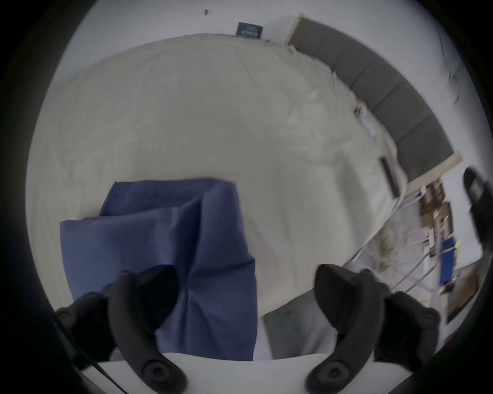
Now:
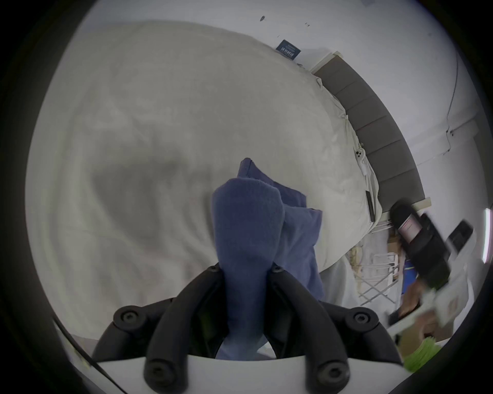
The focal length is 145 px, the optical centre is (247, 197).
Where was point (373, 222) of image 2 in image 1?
[397, 197]
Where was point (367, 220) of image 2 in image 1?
[388, 196]
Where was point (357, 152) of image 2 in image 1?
[355, 110]
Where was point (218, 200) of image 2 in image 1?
moved
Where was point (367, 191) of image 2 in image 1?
[381, 158]
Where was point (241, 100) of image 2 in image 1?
[145, 94]
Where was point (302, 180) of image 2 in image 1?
[231, 159]
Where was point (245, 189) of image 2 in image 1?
moved
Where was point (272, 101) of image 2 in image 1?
[194, 77]
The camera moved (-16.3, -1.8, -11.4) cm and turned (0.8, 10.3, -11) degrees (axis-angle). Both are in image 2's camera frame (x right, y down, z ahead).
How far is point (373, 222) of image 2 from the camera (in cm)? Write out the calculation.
Match in image 1: (397, 197)
Lens distortion: too large to triangulate
Depth ≈ 52.1 cm
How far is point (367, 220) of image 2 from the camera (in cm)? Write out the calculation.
Match in image 1: (388, 196)
Lens distortion: too large to triangulate
Depth ≈ 48.1 cm
